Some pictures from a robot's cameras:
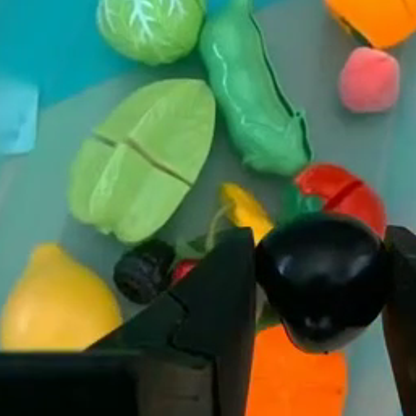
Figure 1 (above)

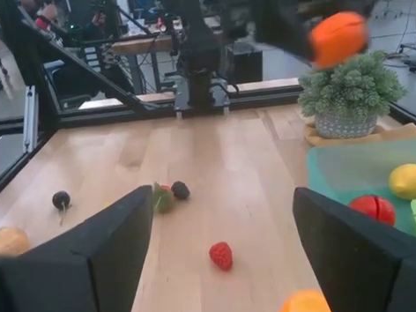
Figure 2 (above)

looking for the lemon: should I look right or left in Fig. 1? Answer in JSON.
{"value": "left"}
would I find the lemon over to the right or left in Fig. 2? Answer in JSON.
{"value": "right"}
